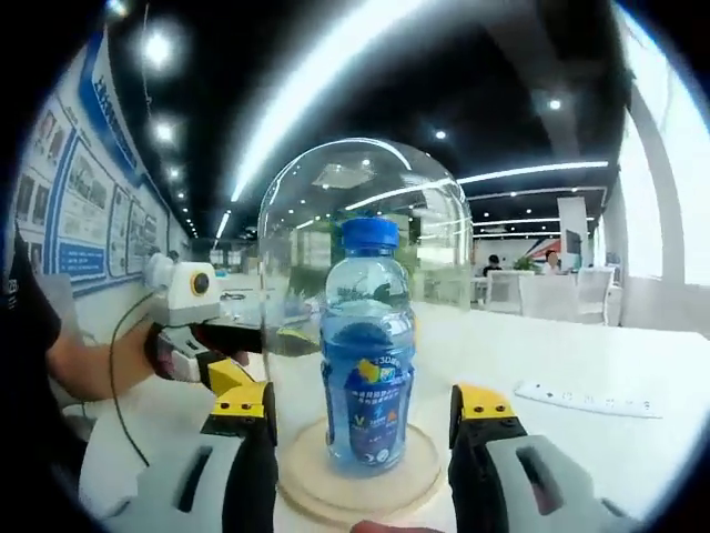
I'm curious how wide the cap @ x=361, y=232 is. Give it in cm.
Approx. 1.8 centimeters
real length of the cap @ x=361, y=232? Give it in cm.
Approx. 3.6 centimeters
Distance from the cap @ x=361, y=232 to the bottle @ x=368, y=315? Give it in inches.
Approx. 2.1 inches
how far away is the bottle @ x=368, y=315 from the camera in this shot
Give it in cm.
Approx. 14.1 centimeters
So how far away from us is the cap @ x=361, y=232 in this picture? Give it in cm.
Approx. 15.0 centimeters
